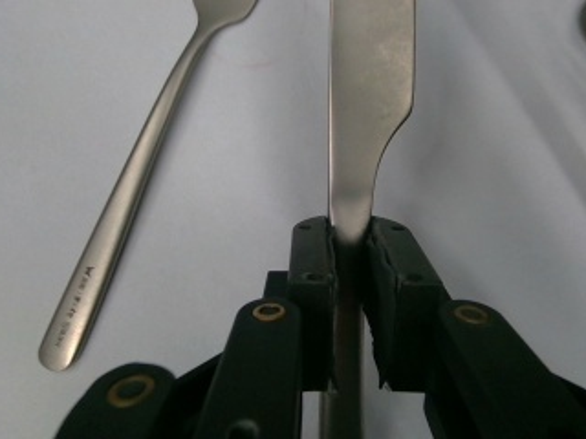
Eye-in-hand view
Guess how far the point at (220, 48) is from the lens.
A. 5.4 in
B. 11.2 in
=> A
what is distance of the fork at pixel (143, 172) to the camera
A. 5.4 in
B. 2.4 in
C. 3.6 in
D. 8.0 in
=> A
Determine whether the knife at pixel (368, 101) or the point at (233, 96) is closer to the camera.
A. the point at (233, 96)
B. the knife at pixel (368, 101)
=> B
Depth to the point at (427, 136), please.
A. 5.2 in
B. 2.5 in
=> A
